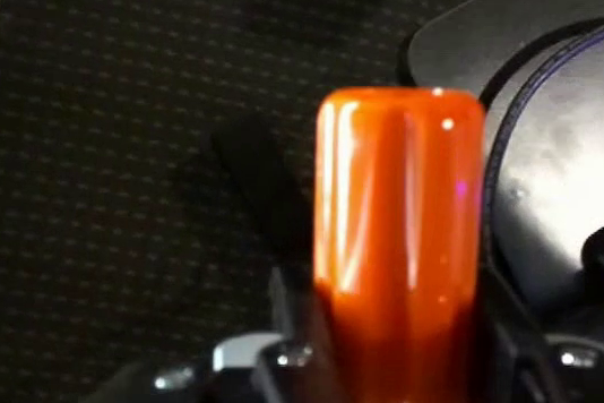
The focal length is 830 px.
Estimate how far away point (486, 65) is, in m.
0.417
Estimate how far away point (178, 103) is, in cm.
112.9
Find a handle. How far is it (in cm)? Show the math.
Location: (398, 222)
Endpoints: (317, 292), (475, 295)
Size in pixels = sqrt((475 - 317)^2 + (295 - 292)^2) = 158 px
Physical size: about 2.8 cm
Distance = focal length * physical size / size in pixels = 830 * 2.8 / 158 = 14.7 cm
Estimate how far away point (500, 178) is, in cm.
42.4
